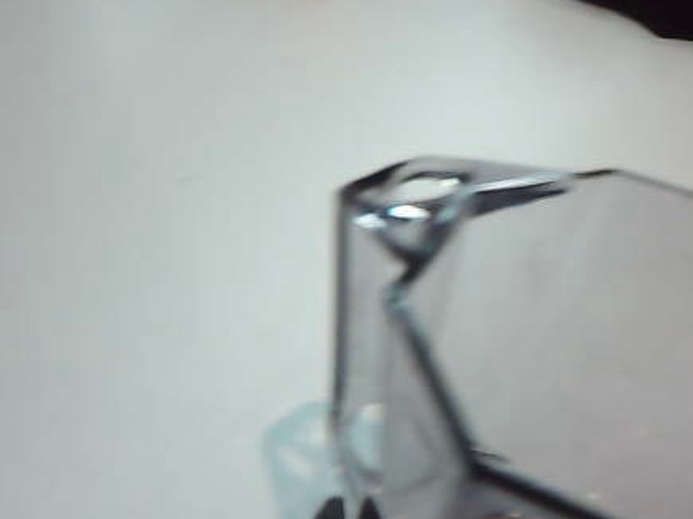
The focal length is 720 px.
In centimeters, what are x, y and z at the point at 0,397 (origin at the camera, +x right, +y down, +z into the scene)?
(-9.6, 3.8, 21.6)

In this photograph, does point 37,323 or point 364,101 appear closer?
point 37,323

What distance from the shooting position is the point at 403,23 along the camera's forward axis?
44.9 cm

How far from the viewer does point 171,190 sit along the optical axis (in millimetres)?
296

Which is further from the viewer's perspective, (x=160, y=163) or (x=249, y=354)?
(x=160, y=163)

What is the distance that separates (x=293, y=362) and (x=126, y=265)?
0.241 ft

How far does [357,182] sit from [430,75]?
118 mm

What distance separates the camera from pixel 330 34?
0.427m

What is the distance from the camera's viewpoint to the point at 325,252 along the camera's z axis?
272 mm

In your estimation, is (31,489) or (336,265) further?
(336,265)

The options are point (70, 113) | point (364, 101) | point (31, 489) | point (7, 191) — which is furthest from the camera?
point (364, 101)

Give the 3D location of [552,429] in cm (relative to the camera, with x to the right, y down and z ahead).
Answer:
(6.2, 5.1, 21.5)

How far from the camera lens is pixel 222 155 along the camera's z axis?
31.9 cm

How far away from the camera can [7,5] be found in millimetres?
423

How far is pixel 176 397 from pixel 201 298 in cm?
4.2

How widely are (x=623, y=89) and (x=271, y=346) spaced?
27.4cm

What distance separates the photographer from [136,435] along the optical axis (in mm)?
208

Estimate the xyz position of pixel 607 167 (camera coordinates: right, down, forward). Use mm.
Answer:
(123, -43, 331)

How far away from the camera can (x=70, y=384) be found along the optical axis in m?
0.220

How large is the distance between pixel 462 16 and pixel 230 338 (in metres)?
0.314

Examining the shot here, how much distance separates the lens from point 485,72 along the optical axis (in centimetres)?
40.3

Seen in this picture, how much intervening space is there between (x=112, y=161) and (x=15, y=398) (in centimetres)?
12.3

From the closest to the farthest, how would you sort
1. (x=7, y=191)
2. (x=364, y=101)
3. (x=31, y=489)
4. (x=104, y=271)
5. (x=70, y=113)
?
(x=31, y=489) → (x=104, y=271) → (x=7, y=191) → (x=70, y=113) → (x=364, y=101)
